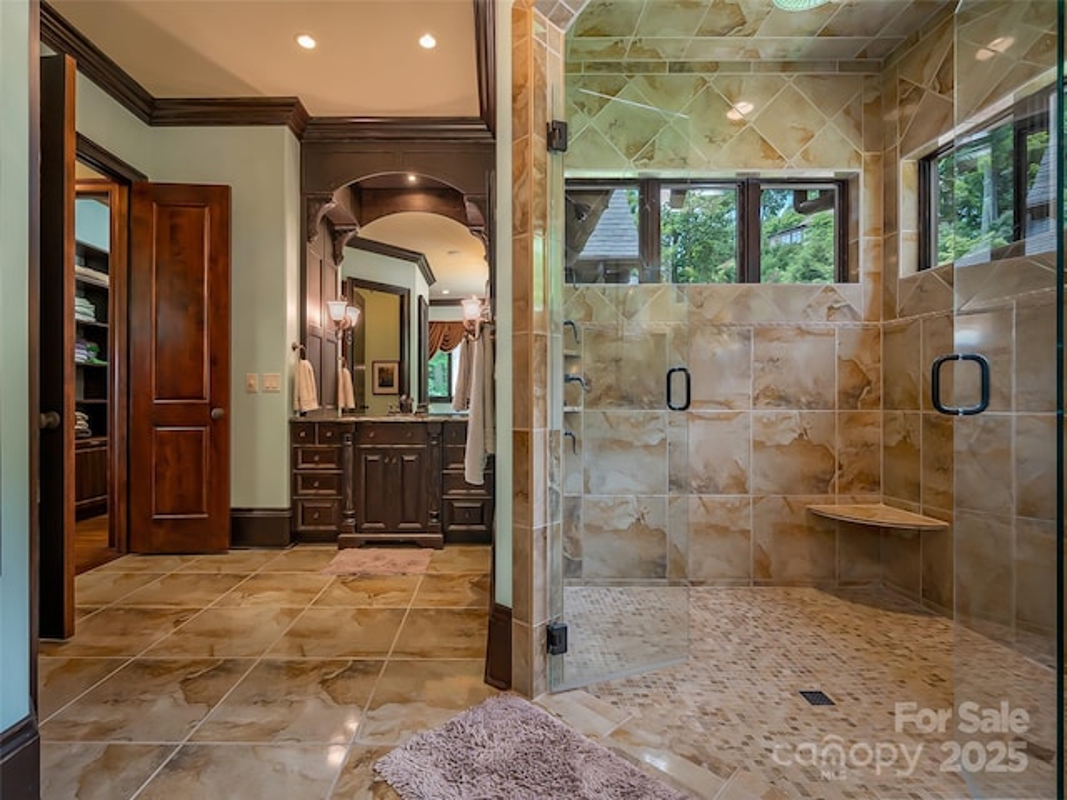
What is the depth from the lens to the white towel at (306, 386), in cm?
328.7
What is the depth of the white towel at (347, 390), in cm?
379.9
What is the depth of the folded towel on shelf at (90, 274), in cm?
396.7
